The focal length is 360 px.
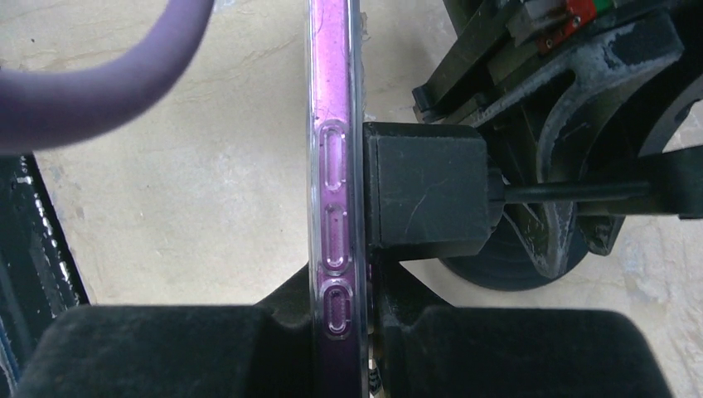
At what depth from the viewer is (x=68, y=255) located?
0.262m

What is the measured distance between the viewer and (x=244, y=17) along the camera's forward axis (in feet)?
0.839

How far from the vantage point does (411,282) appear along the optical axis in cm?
9.4

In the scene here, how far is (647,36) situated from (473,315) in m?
0.077

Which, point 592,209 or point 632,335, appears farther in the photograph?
point 592,209

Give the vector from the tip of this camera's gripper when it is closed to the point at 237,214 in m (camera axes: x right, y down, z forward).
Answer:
(-0.083, -0.009, 0.102)

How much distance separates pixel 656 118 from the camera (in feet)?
0.363

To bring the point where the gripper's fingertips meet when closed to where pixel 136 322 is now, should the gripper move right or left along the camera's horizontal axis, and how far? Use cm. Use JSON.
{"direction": "left", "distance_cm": 1.9}

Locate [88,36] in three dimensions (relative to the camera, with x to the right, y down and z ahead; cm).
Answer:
(-20.3, -12.7, 26.7)

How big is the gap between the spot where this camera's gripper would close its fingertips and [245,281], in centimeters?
13.2

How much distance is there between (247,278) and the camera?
25.0 centimetres

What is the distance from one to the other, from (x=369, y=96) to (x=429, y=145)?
0.548 ft

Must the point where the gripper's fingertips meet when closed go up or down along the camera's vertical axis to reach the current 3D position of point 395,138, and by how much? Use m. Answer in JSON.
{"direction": "up", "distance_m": 0.031}

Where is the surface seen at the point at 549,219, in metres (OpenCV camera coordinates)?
(0.072, 0.005, 0.136)

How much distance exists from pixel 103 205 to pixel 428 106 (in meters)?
0.247

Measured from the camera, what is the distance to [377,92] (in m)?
0.245

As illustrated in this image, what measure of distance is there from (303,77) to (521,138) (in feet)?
0.562

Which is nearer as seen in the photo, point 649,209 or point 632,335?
point 632,335

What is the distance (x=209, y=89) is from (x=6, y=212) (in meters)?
0.179

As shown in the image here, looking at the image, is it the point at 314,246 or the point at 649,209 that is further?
the point at 649,209

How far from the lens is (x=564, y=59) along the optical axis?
0.078 m

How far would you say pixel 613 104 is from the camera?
9.2 cm

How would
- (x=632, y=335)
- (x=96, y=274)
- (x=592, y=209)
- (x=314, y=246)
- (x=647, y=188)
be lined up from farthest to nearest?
1. (x=96, y=274)
2. (x=592, y=209)
3. (x=647, y=188)
4. (x=314, y=246)
5. (x=632, y=335)

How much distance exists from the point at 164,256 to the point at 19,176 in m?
0.128

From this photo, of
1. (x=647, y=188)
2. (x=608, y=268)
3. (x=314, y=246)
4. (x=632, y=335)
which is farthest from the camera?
(x=608, y=268)

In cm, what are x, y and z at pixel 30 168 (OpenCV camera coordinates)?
(-24.6, -2.7, 26.7)

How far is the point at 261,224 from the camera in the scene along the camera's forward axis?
250 mm
